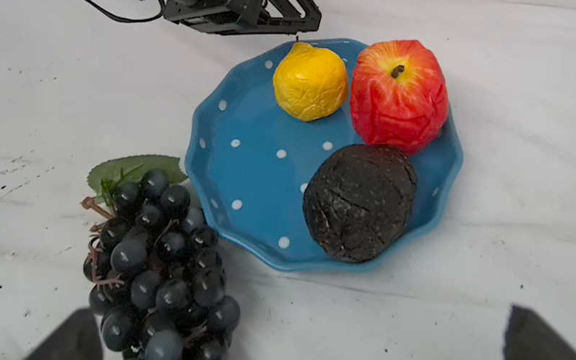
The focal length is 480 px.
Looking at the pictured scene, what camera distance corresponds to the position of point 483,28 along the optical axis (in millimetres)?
434

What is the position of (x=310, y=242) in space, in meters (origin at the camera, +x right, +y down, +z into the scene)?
(0.015, 0.033, 0.324)

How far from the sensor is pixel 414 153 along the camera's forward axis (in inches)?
12.93

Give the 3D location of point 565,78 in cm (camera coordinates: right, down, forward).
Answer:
(23.4, -8.1, 39.0)

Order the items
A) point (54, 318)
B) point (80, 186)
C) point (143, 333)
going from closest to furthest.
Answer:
point (143, 333) → point (54, 318) → point (80, 186)

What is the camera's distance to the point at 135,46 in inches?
18.44

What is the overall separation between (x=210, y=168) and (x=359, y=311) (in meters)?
0.139

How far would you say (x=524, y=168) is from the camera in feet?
1.141

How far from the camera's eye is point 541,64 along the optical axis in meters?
0.403

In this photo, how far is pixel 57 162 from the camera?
1.300ft

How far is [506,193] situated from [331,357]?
0.518 feet

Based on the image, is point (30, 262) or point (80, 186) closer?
point (30, 262)

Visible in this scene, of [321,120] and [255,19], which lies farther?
[321,120]

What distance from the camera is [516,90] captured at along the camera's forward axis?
0.389 m

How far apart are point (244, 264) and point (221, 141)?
0.301ft

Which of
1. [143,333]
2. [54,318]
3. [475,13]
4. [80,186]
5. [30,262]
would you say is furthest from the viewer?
[475,13]

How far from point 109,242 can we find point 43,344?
0.226 metres

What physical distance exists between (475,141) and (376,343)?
0.160 m

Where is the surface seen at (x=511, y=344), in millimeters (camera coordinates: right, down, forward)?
(44, 29, 102)

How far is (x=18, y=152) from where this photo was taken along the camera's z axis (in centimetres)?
40.7

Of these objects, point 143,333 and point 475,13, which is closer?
point 143,333

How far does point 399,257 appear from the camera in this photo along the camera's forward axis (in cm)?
32.3

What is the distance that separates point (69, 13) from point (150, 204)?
0.302 metres
